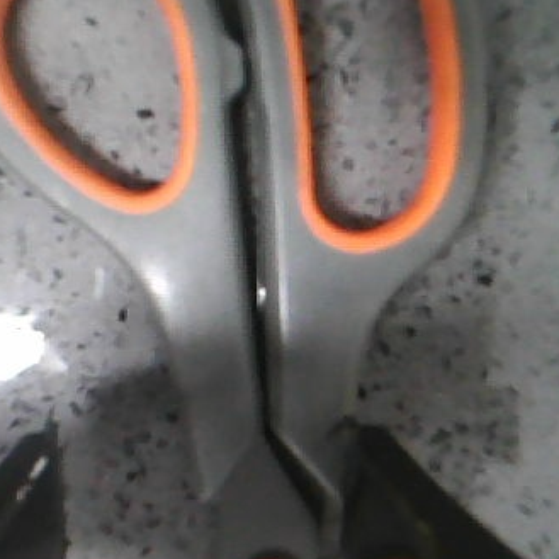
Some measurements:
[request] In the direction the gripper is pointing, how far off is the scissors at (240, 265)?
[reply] 2.3 cm more.
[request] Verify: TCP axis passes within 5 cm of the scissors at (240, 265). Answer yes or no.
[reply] Yes
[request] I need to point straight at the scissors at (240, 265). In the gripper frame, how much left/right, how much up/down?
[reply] You'd move 0.5 cm to the right and 2.5 cm up.
